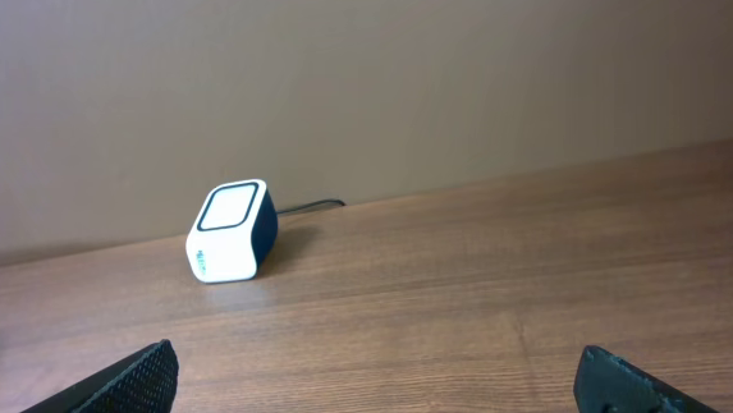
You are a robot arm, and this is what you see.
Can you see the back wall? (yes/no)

yes

